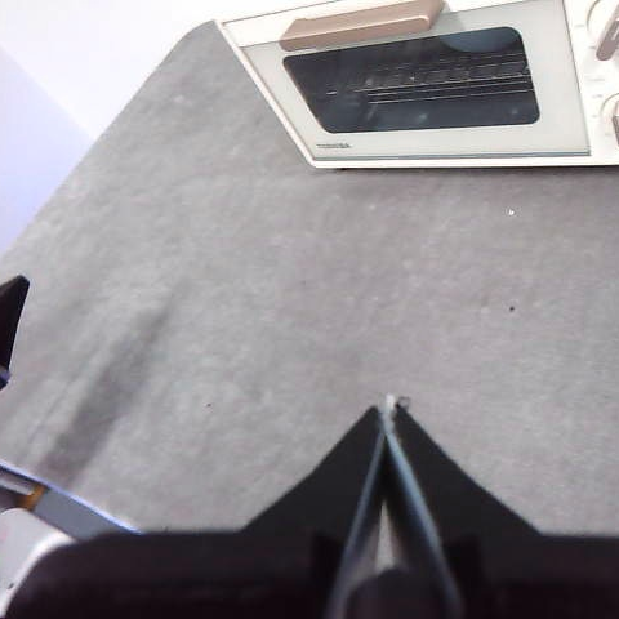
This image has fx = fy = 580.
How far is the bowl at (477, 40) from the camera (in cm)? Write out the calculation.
Actual size: about 5.9 cm
Opposite edges: (441, 40), (519, 40)
Apparent size = 519 - 441 = 78 px
Depth = focal length * actual size / apparent size = 580 * 5.9 / 78 = 43.9 cm
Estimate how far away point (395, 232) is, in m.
0.565
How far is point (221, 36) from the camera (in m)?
0.990
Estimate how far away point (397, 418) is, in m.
0.124
